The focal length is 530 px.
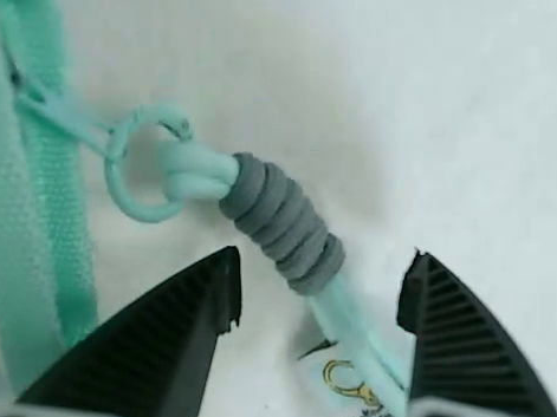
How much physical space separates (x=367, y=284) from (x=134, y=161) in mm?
92

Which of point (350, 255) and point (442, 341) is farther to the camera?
point (350, 255)

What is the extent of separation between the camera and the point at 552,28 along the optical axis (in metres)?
0.18

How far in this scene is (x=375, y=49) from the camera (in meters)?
0.17

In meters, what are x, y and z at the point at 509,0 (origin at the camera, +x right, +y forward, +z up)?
(0.077, 0.178, 0.070)

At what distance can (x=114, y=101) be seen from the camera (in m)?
0.16

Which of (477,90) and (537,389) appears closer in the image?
(537,389)

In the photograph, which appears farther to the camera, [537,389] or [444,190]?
[444,190]

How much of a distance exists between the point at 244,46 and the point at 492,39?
0.08 m

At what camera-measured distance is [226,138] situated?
0.17 meters

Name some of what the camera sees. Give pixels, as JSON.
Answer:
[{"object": "mint ring", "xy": [144, 173]}]

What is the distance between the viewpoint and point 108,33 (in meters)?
0.15

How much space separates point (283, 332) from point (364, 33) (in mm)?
106

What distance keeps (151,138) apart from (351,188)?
0.07 meters

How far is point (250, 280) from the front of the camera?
0.18 metres

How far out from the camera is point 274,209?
0.455ft

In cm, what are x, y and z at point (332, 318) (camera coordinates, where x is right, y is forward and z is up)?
(1.7, 17.3, -3.5)

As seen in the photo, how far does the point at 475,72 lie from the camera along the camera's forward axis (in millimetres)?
179
